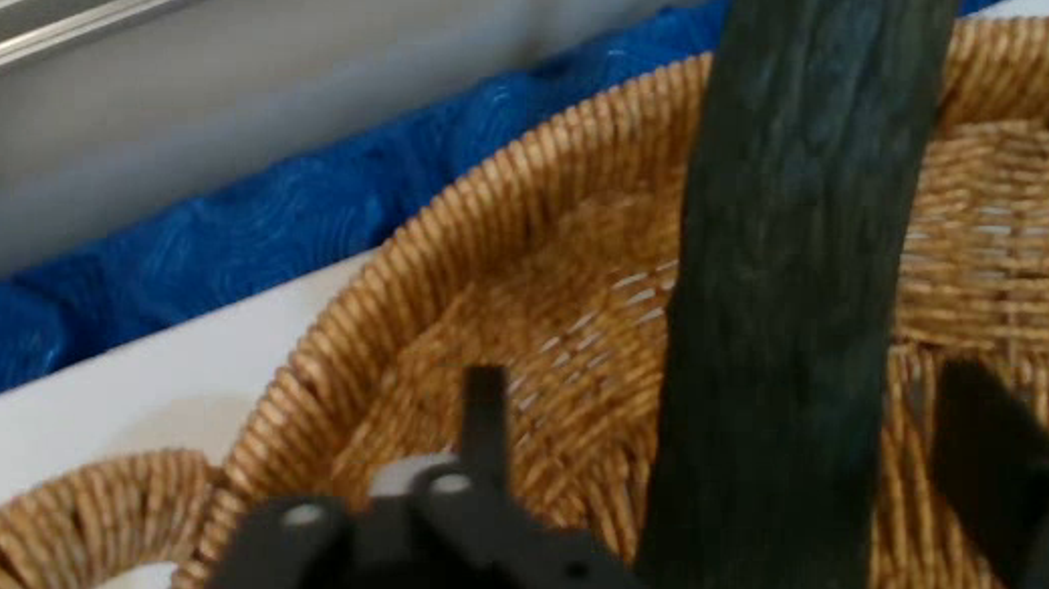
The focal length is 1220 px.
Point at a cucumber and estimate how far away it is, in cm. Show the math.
Location: (838, 126)
Endpoints: (696, 138), (918, 175)
Size in the image = sqrt((918 - 696)^2 + (175 - 138)^2) = 225 px
Real size ≈ 3.4 cm
Distance = focal length * real size / size in the image = 1220 * 3.4 / 225 = 18.4 cm
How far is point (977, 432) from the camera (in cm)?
15.8
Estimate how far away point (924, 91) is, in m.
0.186
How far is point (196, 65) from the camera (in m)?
0.470
